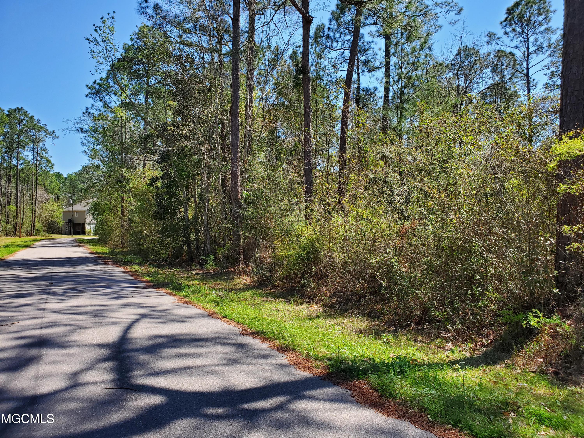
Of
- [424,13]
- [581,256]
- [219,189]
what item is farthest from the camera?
[219,189]

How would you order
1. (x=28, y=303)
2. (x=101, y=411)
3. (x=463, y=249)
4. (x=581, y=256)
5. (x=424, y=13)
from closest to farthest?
(x=101, y=411), (x=581, y=256), (x=463, y=249), (x=28, y=303), (x=424, y=13)

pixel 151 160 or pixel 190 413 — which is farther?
pixel 151 160

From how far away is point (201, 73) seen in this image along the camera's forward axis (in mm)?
18094

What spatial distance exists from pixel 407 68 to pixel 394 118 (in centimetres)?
385

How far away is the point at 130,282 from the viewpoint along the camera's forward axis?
12.7 metres

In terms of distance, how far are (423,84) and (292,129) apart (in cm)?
918

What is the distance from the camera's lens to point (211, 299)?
9.73m

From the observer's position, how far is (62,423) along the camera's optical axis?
3158 millimetres

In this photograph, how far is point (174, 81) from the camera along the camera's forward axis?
1783 cm

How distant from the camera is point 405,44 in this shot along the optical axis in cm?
2133

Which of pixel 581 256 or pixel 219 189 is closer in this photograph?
pixel 581 256

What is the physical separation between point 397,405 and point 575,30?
21.4 ft

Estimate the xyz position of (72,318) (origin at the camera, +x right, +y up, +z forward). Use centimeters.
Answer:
(-453, -205, 699)

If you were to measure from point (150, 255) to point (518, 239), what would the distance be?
22.1 meters

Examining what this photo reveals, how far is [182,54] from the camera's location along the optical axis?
1747 centimetres

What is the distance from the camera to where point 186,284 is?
12.2 m

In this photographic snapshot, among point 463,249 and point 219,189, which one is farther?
point 219,189

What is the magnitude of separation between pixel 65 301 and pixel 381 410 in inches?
335

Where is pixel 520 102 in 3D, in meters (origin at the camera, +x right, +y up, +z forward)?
(5.08, 2.60, 7.52)

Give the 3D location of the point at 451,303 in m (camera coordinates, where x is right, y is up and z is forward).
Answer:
(3.19, -1.69, 6.75)

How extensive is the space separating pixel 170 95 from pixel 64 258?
12501 millimetres

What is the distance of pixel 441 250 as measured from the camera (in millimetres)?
7207
